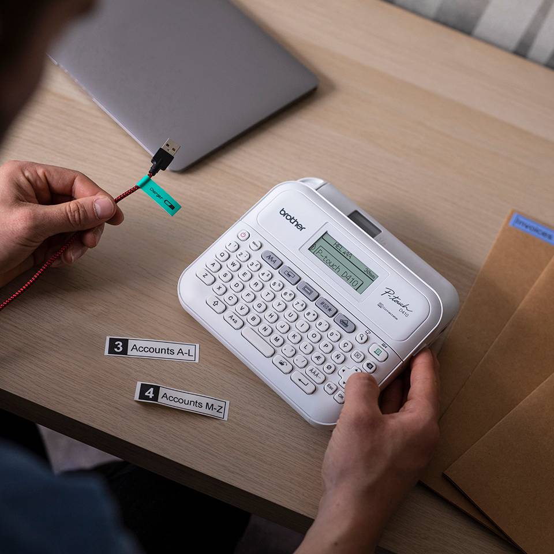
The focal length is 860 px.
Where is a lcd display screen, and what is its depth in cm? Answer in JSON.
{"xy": [343, 262], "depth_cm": 64.2}
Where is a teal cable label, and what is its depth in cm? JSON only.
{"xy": [159, 195], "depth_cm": 66.2}
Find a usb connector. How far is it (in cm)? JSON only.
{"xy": [164, 157], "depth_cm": 66.7}
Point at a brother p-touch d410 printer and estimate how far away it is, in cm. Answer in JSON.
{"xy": [316, 295], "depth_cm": 63.6}
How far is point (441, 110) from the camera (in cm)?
76.7
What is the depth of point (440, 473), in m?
0.622
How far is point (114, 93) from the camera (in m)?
0.718
